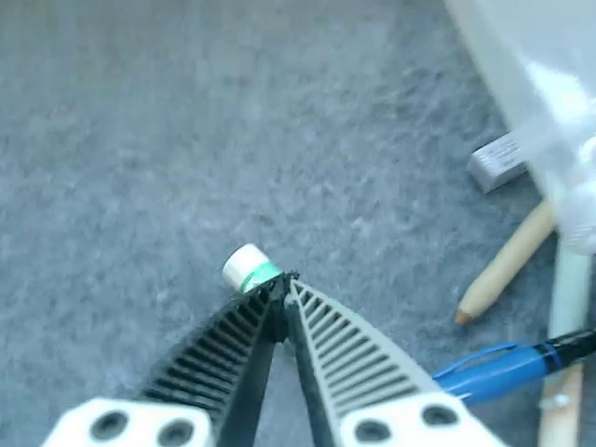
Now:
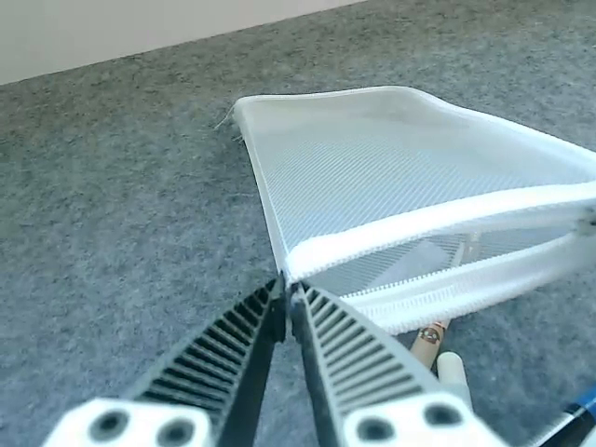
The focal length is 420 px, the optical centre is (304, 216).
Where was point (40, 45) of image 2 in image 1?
out of view
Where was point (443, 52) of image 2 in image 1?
out of view
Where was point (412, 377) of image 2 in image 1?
on the gripper
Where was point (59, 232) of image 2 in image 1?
[166, 25]
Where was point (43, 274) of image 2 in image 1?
[155, 68]
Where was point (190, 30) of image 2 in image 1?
out of view
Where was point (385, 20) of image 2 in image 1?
out of view
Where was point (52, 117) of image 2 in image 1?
out of view
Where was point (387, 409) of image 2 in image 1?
on the gripper
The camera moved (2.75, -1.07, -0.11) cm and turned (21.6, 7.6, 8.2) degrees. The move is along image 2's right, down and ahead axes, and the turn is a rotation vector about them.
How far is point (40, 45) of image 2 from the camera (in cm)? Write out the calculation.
In image 1: out of view, so can't triangulate
Estimated depth ≈ 38.9 cm
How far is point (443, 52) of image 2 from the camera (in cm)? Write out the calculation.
In image 1: out of view, so can't triangulate
Estimated depth ≈ 39.5 cm
